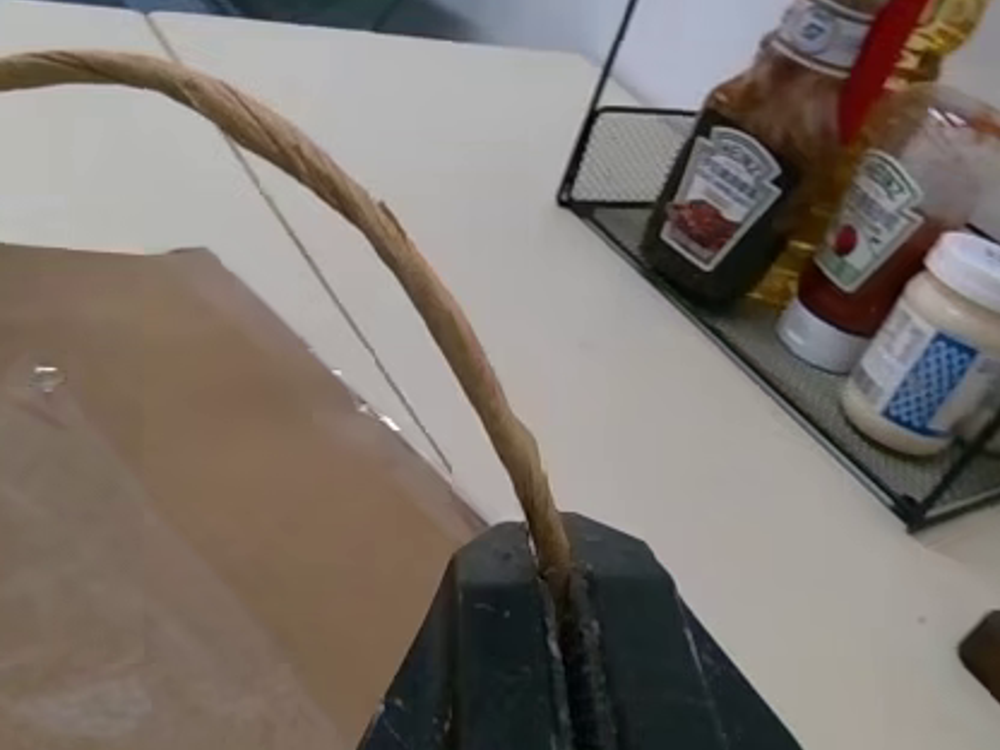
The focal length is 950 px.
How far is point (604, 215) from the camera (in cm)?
58.8
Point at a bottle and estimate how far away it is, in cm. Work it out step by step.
Position in the image: (765, 128)
Endpoints: (729, 80), (839, 149)
Size in pixels = sqrt((839 - 729)^2 + (149 - 80)^2) = 130 px
Real size ≈ 6.5 cm
Distance from the camera = focal length * real size / size in pixels = 950 * 6.5 / 130 = 47.5 cm
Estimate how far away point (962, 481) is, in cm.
45.0
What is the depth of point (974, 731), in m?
0.340
